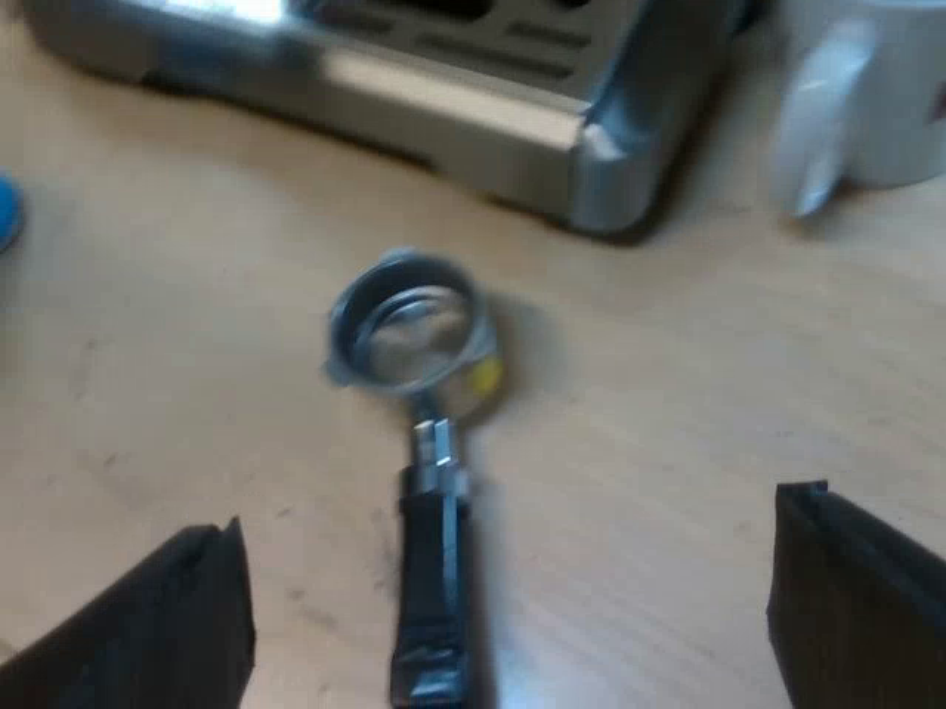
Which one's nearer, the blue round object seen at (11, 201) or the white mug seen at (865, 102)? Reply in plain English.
the white mug

